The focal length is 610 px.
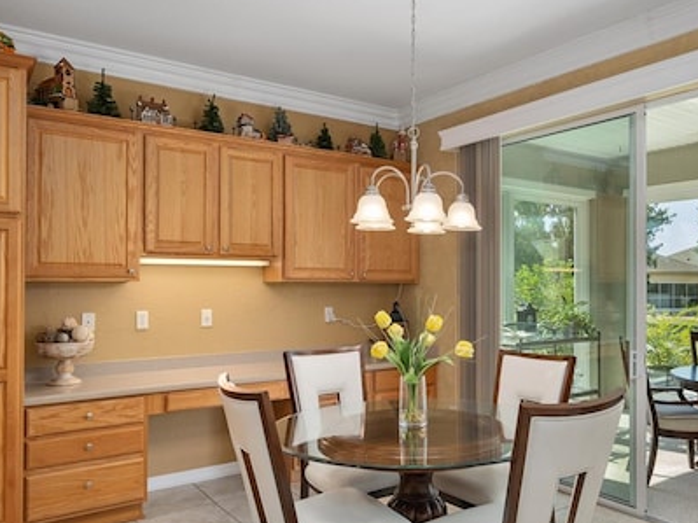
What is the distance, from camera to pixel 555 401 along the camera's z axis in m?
2.85

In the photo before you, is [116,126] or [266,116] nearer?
[116,126]

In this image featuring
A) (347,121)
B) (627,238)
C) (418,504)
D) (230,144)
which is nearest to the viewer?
(418,504)

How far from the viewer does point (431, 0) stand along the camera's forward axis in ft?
10.3

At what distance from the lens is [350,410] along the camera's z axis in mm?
2966

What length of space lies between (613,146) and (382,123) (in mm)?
2104

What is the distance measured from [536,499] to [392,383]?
272 centimetres

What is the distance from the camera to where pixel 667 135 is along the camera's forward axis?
5658 millimetres

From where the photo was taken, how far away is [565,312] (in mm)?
3839

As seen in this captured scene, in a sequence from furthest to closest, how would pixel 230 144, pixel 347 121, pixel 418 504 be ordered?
pixel 347 121 > pixel 230 144 > pixel 418 504

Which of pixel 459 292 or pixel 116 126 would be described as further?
pixel 459 292

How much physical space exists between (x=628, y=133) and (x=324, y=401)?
2502mm

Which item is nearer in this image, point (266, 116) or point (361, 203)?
point (361, 203)

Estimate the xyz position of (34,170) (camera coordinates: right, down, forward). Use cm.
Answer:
(-171, -50, 354)

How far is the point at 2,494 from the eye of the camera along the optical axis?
3145mm

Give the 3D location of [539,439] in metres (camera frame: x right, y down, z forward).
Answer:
(0.57, 0.53, 1.74)

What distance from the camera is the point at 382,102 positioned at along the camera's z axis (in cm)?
492

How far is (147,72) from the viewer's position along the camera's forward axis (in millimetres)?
4147

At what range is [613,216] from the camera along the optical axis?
11.6ft

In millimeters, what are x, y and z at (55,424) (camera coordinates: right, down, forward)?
(-1525, 855, 3327)

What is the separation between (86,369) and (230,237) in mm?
1201

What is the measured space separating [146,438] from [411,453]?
80.1 inches

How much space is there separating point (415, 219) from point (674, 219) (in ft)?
16.0
